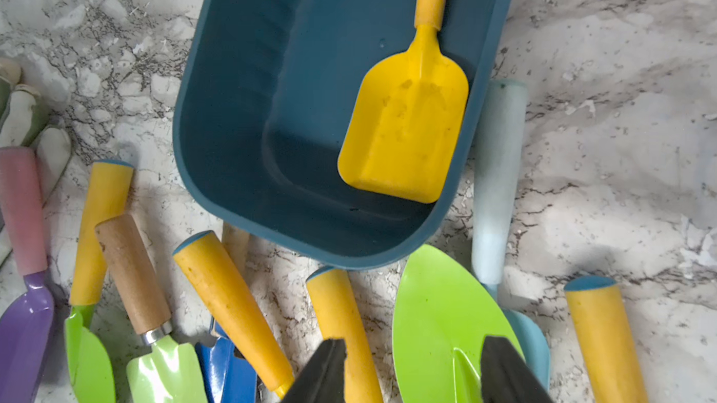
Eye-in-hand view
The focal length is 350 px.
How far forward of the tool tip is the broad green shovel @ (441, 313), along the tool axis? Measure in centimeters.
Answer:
7.5
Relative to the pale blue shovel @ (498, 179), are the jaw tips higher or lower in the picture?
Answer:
lower
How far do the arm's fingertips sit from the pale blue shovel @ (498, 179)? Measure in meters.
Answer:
0.105
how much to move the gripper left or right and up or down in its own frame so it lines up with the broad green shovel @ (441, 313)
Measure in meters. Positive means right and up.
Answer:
[0.020, -0.065]
